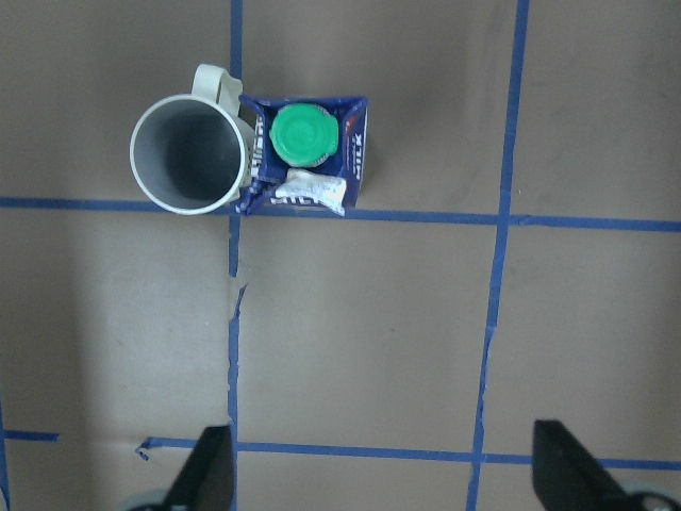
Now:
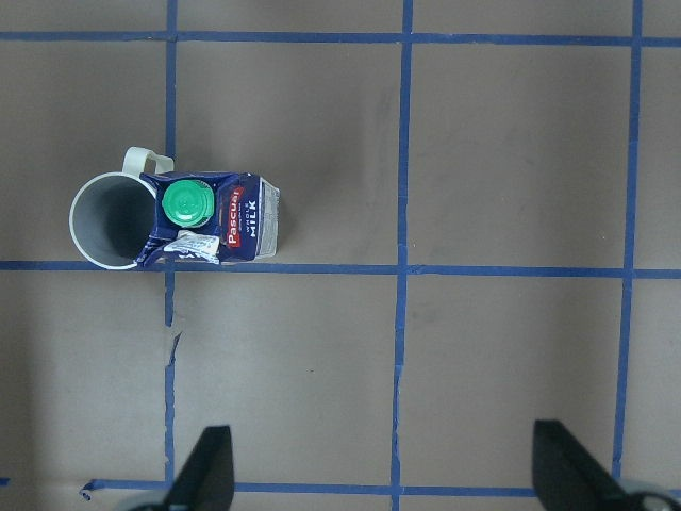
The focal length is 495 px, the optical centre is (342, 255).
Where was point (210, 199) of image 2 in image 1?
[333, 131]
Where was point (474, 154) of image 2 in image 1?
[599, 84]
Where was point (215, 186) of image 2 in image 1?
[338, 115]
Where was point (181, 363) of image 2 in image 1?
[247, 317]
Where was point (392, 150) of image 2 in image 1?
[501, 76]
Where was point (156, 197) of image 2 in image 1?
[260, 127]
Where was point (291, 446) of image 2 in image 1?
[365, 409]
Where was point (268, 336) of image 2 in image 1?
[345, 291]
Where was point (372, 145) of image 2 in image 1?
[479, 69]
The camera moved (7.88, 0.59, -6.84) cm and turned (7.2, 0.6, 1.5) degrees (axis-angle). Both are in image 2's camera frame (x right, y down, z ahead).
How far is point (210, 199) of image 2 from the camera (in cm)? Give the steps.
Same point in image 1: (333, 131)
Lens distortion: small
Without the rotation = (333, 131) rotated by (-7.2, -0.6, -1.5) degrees = (326, 196)
Shift in x = 326 - 210 = 116 px
Pixels from centre = 326 - 342 = -16 px
Depth = (focal length * move right - pixels from centre * move ahead) / shift = (495 * 7.88 - (-16) * (-6.84)) / 116 = (3900.6 - 109.44) / 116 = 3791.16 / 116 = 32.7 cm
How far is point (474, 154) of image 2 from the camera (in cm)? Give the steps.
Same point in image 1: (599, 84)
Lens distortion: small
Without the rotation = (599, 84) rotated by (-7.2, -0.6, -1.5) degrees = (580, 146)
Shift in x = 580 - 474 = 106 px
Pixels from centre = 580 - 342 = 238 px
Depth = (focal length * move right - pixels from centre * move ahead) / shift = (495 * 7.88 - 238 * (-6.84)) / 106 = (3900.6 - (-1627.92)) / 106 = 5528.52 / 106 = 52.2 cm
